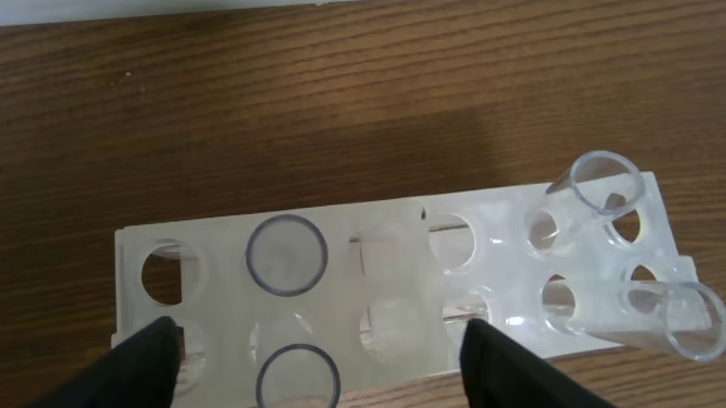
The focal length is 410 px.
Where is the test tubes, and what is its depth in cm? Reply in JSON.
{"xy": [288, 253], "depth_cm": 12.2}
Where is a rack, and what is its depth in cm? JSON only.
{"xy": [395, 261], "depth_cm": 12.5}
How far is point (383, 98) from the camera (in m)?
0.237
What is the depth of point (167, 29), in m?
0.234
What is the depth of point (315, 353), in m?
0.118
